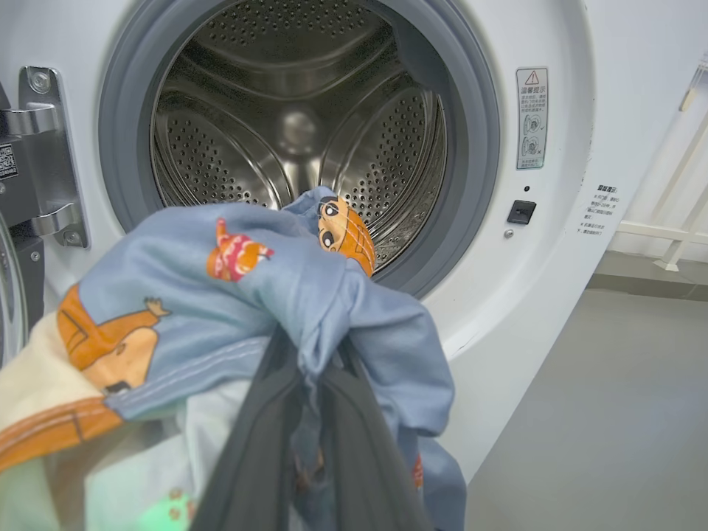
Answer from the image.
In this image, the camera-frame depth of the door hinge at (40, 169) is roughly 22.9 cm.
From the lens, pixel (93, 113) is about 24.1 cm away.
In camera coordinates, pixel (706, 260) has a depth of 144.4 cm.
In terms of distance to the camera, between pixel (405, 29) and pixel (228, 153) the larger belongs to pixel (228, 153).
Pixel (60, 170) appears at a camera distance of 24.6 cm.
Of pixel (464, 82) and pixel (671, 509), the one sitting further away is pixel (671, 509).
